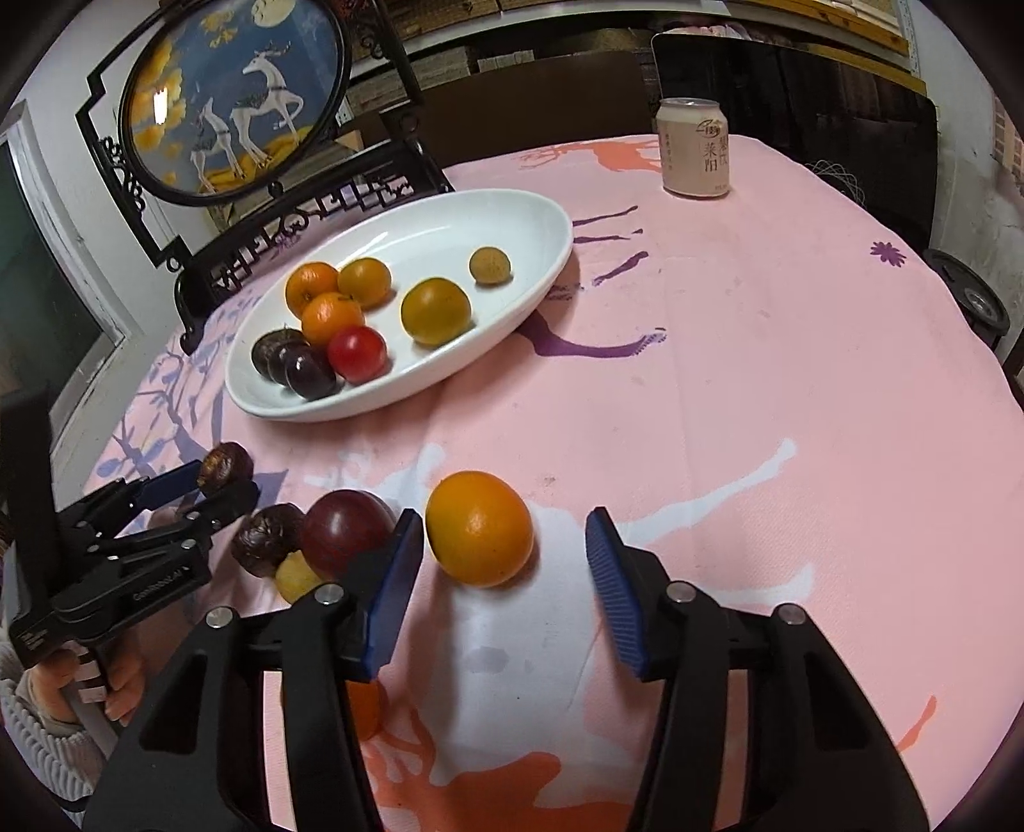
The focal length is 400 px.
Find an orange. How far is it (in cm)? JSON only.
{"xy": [478, 521], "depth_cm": 11.8}
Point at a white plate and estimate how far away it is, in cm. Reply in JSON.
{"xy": [428, 238], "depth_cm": 31.2}
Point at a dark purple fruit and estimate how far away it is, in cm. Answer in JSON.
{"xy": [311, 377], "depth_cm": 19.3}
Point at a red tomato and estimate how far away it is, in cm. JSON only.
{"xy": [357, 353], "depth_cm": 19.2}
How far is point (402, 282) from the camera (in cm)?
27.7
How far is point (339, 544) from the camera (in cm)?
12.3
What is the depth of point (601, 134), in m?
0.835
